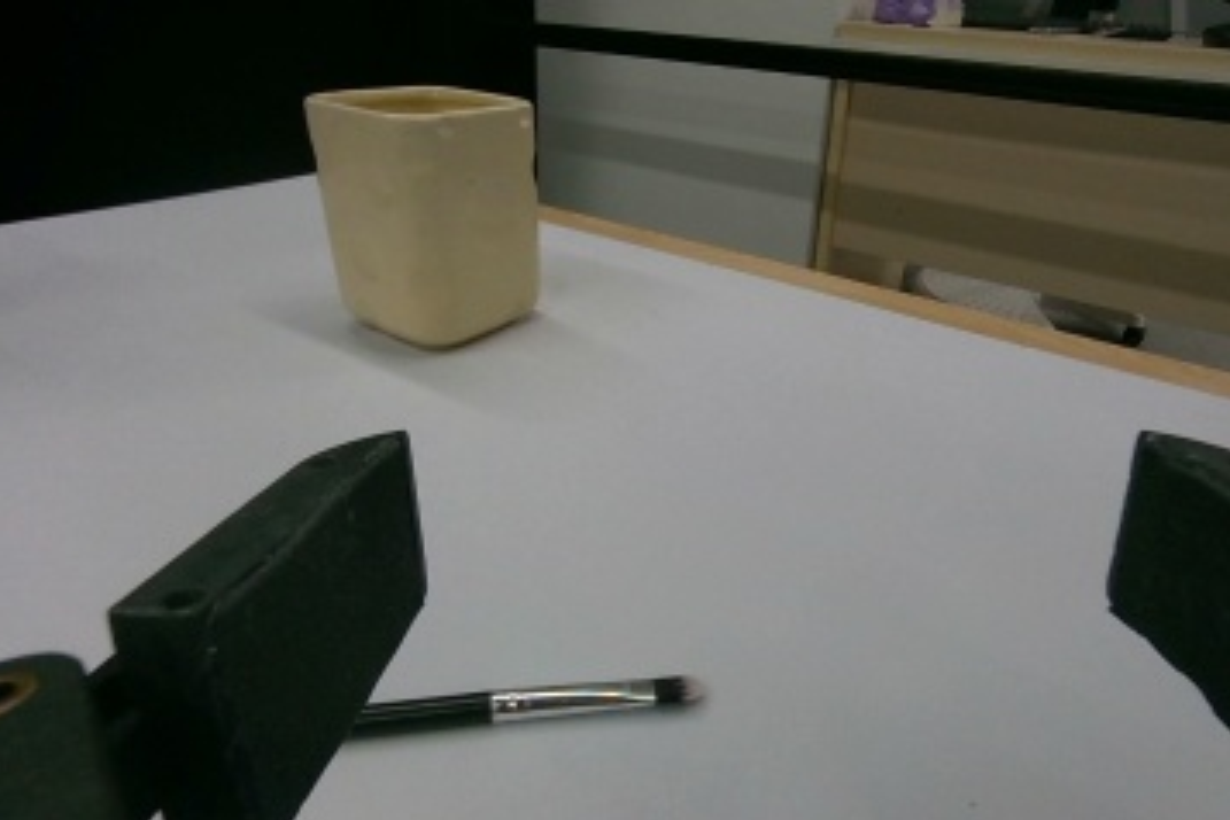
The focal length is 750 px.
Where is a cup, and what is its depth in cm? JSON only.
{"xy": [428, 211], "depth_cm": 32.4}
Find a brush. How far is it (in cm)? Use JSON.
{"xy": [539, 704], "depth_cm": 18.5}
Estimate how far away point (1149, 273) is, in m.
1.26
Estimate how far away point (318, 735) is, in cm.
7.3
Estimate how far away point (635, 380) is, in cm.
34.8
